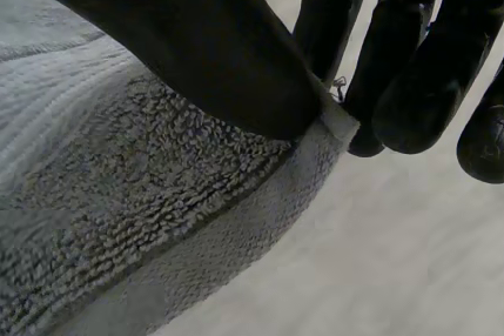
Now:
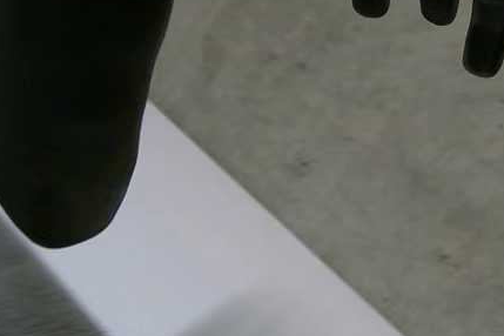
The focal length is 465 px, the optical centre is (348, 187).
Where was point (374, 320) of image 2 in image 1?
out of view
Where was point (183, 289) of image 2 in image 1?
out of view
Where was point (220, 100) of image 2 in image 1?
out of view
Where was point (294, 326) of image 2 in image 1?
out of view
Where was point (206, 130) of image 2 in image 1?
out of view
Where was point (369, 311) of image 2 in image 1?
out of view
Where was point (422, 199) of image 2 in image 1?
out of view
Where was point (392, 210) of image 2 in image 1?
out of view
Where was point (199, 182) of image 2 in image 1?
out of view
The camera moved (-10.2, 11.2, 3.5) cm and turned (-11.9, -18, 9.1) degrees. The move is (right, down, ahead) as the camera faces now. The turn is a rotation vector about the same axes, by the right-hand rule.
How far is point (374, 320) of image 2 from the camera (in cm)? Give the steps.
In image 1: out of view, so can't triangulate
Depth by eye ≈ 55.1 cm
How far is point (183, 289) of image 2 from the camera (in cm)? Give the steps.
In image 1: out of view, so can't triangulate
Depth by eye ≈ 39.3 cm
